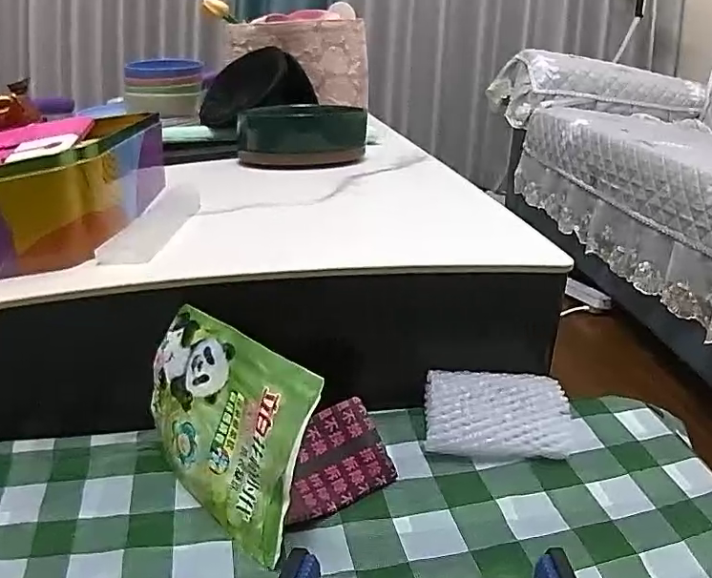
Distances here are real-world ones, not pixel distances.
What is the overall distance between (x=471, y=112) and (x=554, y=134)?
0.768 metres

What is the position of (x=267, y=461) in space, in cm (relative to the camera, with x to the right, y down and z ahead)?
(-4.1, 7.7, 25.9)

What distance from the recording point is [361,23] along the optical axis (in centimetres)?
84.7

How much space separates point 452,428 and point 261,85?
20.93 inches

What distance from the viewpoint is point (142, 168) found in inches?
18.15

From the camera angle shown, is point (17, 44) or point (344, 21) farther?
point (17, 44)

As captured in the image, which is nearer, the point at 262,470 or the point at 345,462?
the point at 262,470

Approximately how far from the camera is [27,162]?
1.032ft

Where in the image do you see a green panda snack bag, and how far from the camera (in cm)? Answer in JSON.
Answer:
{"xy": [230, 426], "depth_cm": 28.3}

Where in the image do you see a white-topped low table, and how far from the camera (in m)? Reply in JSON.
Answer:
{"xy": [287, 240], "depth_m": 0.376}

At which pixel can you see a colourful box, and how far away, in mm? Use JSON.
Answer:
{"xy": [0, 213], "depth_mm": 321}

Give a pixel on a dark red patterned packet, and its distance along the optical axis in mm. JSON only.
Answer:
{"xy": [339, 461], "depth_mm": 303}

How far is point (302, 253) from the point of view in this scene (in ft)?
1.156

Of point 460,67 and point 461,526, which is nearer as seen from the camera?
point 461,526

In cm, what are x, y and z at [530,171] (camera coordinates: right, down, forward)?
(48.7, -35.3, 162.6)

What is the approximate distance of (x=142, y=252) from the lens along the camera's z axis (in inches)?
13.88

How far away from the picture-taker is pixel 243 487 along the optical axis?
0.886 ft

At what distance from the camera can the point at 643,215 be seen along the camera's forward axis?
1.064 m

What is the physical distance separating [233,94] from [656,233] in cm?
79.6

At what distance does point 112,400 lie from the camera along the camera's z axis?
1.111ft

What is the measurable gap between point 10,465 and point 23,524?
2.21 inches
